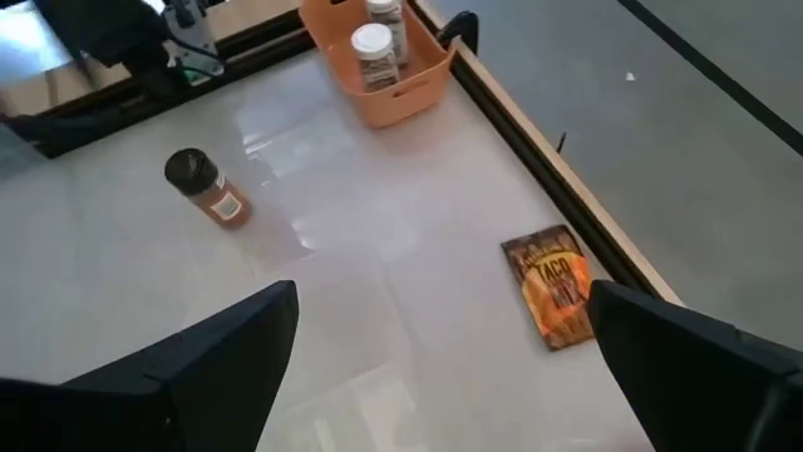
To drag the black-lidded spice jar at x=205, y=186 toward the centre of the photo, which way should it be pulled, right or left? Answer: Right.
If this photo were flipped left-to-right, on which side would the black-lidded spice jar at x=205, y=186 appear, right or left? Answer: Right.
